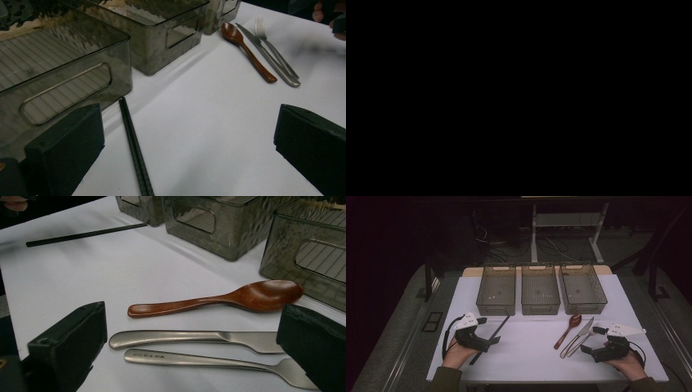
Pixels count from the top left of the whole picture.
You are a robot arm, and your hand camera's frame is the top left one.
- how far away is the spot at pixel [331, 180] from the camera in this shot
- 6.4 cm
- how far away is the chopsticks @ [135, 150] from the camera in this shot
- 18.4 cm
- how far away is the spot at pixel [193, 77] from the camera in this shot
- 27.6 cm
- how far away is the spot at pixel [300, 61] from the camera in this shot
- 33.6 cm
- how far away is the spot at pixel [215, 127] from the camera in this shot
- 21.5 cm
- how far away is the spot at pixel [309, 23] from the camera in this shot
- 47.0 cm
